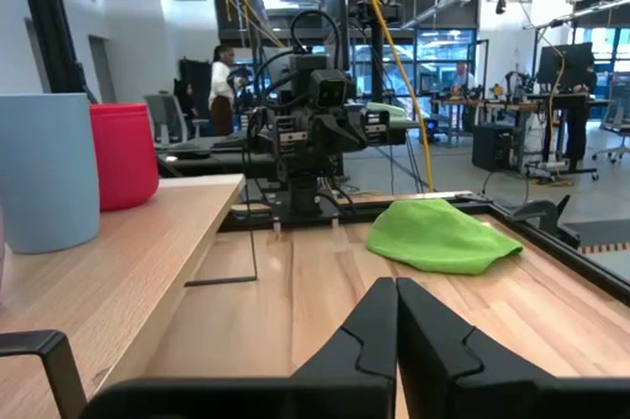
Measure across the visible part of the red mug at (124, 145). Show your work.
True span ≈ 9.1 cm
Endpoints: (120, 104), (131, 207)
Span in the image = √((131 − 120)² + (207 − 104)²) = 104 px
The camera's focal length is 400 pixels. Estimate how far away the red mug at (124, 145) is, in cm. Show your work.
Depth = focal length × true span / span in the image = 400 × 9.1 / 104 = 35.0 cm
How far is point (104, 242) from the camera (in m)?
0.285
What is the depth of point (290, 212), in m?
0.757
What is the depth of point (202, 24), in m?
4.758
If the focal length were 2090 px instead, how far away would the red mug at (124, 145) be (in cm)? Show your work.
Depth = focal length × true span / span in the image = 2090 × 9.1 / 104 = 182.9 cm
